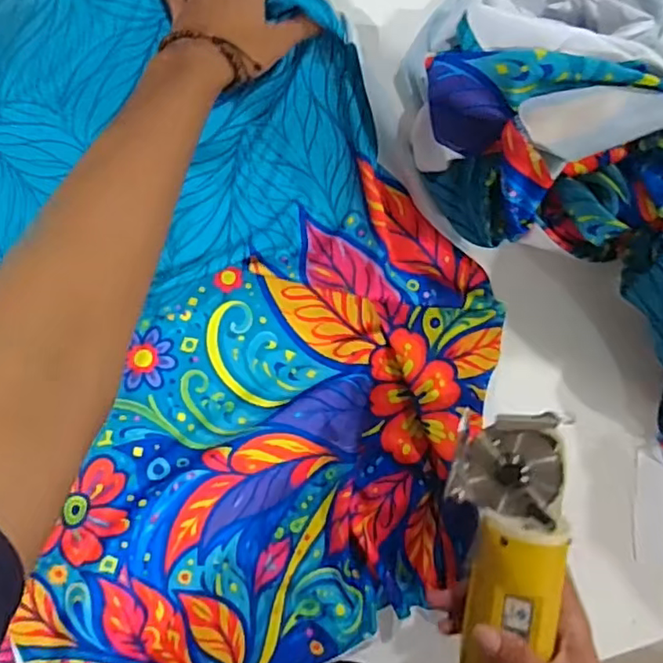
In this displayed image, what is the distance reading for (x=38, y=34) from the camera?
45.7cm

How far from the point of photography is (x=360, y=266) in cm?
46.9

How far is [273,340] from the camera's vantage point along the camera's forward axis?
503 millimetres

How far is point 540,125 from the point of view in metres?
0.362

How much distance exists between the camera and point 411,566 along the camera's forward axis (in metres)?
0.529

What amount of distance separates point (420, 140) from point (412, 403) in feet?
0.730

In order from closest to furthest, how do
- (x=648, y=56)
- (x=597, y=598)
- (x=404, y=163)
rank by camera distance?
(x=648, y=56) < (x=404, y=163) < (x=597, y=598)

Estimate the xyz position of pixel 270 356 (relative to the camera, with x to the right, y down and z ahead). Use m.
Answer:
(-0.052, 0.018, 0.504)

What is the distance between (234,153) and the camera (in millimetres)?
475

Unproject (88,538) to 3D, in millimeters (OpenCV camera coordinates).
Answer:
(-207, 171, 524)

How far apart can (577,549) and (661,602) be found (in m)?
0.086

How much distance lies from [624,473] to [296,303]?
0.317m

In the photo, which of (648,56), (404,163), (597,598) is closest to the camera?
(648,56)

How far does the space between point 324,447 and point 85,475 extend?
0.688 ft

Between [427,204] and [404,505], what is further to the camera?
[404,505]

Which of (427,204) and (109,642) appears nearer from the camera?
(427,204)

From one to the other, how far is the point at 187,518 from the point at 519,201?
383 millimetres

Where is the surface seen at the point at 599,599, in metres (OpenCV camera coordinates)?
(0.226, 0.220, 0.517)

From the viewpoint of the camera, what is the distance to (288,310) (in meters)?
0.499

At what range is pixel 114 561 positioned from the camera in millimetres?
535

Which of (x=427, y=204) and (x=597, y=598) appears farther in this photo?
(x=597, y=598)

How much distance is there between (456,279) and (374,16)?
236 mm

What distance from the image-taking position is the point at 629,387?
1.666ft
